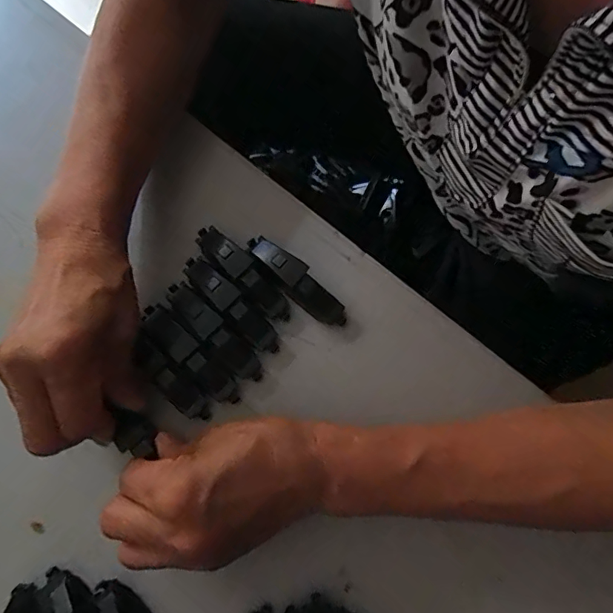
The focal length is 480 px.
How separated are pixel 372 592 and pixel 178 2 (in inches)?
14.69

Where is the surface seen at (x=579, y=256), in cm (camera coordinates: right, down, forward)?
(13.0, -2.4, 23.0)

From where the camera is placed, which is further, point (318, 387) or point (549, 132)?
point (318, 387)

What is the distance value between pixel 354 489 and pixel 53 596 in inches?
7.21

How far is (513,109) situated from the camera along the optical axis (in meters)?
0.23

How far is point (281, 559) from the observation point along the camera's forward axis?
293 millimetres

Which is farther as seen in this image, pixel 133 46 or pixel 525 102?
pixel 133 46

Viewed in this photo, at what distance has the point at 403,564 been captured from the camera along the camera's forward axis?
292 mm

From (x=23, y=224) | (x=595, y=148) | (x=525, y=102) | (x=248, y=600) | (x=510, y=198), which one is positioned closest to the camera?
(x=595, y=148)

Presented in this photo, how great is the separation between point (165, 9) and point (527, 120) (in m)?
0.22

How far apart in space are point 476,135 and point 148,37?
0.20 m

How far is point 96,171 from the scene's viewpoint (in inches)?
11.04

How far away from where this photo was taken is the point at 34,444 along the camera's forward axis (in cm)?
24.3

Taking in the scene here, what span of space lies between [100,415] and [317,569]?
0.512ft

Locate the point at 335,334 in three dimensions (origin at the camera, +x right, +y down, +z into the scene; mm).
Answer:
(20, 18, 321)

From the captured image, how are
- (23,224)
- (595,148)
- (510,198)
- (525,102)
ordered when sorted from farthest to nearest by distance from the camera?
(23,224) > (510,198) > (525,102) > (595,148)

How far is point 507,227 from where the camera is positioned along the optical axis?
0.918 feet

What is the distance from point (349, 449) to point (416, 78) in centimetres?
20.2

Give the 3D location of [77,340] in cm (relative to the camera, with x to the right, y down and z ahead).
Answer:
(-11.3, 1.6, 23.7)

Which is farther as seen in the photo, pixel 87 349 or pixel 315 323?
pixel 315 323

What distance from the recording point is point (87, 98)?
0.943 ft

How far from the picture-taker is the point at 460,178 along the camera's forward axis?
11.12 inches

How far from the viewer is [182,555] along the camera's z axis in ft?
0.74
